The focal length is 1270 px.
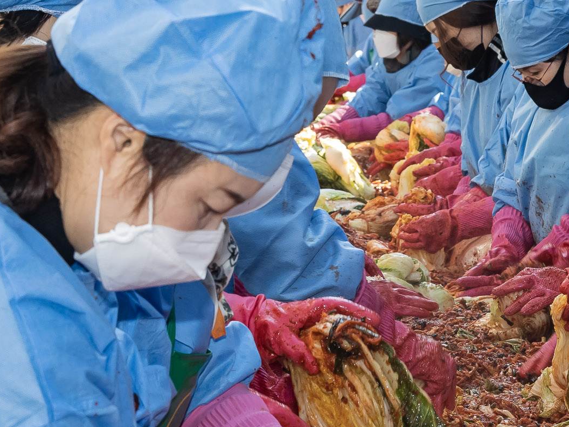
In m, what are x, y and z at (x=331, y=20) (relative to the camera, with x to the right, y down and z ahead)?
(0.12, -0.51, 3.38)

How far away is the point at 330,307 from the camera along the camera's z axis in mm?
3482

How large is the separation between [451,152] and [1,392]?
7.05 metres

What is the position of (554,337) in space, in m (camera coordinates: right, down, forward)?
(0.93, 0.43, 4.33)

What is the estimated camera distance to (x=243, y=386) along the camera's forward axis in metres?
2.96

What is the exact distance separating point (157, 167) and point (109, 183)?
0.07m

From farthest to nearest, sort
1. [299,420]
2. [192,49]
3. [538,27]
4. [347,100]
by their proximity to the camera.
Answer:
[347,100] > [538,27] > [299,420] > [192,49]

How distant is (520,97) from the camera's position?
23.5 feet

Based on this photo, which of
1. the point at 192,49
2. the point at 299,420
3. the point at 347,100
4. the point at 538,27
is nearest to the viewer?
the point at 192,49

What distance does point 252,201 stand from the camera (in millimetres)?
2140

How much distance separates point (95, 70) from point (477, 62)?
18.0ft

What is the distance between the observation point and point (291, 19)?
6.18 feet

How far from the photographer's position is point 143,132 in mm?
1872

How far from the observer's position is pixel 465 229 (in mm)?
6786

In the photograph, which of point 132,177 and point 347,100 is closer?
point 132,177

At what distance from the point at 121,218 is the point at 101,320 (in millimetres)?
157

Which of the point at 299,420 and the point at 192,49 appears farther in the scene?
the point at 299,420

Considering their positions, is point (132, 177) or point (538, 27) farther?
point (538, 27)

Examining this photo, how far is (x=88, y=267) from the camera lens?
6.53 ft

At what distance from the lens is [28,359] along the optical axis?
1784 millimetres

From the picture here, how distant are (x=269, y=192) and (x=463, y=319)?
3.55m

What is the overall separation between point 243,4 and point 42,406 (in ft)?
2.05

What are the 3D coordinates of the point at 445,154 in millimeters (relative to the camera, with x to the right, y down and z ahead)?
(1093, -402, 8612)
